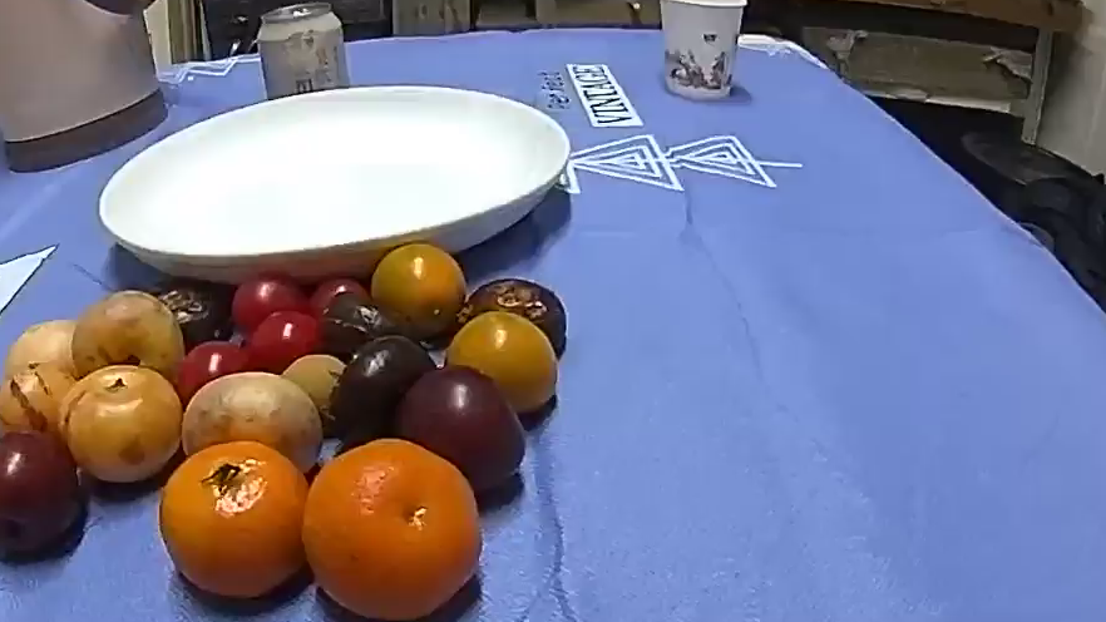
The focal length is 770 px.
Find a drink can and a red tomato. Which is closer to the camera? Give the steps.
Drink can: at (302, 47), depth ~ 50.8 cm
Red tomato: at (287, 335), depth ~ 28.3 cm
Comparison: 28.3 < 50.8
Closer: red tomato
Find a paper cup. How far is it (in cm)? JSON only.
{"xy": [699, 18], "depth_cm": 50.7}
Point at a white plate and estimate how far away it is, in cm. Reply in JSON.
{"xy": [309, 188], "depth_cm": 43.6}
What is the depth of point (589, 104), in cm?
54.4
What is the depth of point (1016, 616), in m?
0.180
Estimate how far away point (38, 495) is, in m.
0.221
